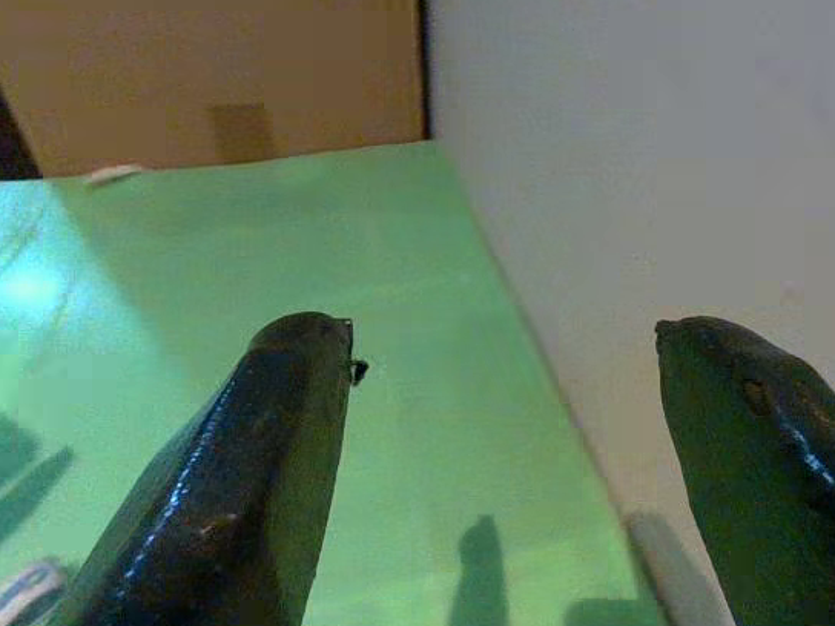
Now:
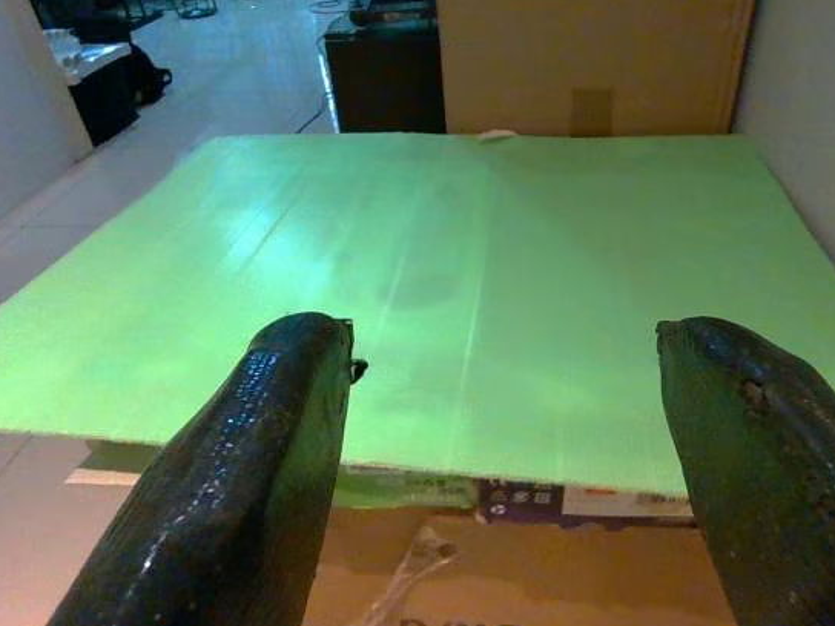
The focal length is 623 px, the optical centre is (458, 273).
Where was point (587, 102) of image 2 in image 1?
[232, 119]
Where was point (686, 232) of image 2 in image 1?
[334, 309]
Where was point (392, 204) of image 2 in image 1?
out of view
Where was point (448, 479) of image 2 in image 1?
out of view
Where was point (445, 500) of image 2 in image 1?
out of view
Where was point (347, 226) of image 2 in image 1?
out of view
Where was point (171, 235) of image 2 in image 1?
out of view
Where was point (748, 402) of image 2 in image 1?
on the gripper
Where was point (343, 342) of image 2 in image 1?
on the gripper
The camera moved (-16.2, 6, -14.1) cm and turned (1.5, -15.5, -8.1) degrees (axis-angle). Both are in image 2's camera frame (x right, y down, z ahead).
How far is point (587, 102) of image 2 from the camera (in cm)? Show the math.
Same point in image 1: (232, 119)
Lens distortion: small
With the camera's turn undone = (232, 119) rotated by (-1.5, 15.5, 8.1) degrees = (431, 127)
Parallax in x = 431 - 587 = -156 px
Pixels from centre = 431 - 458 = -27 px
Depth = (focal length × move right - pixels from centre × move ahead) / parallax = (623 × (-16.2) - (-27) × (-14.1)) / (-156) = (-10092.6 - 380.7) / (-156) = -10473.3 / (-156) = 67.1 cm
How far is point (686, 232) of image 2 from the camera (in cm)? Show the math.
Same point in image 1: (334, 309)
Lens distortion: small
With the camera's turn undone = (334, 309) rotated by (-1.5, 15.5, 8.1) degrees = (499, 319)
Parallax in x = 499 - 686 = -187 px
Pixels from centre = 499 - 458 = 41 px
Depth = (focal length × move right - pixels from centre × move ahead) / parallax = (623 × (-16.2) - 41 × (-14.1)) / (-187) = (-10092.6 - (-578.1)) / (-187) = -9514.5 / (-187) = 50.9 cm
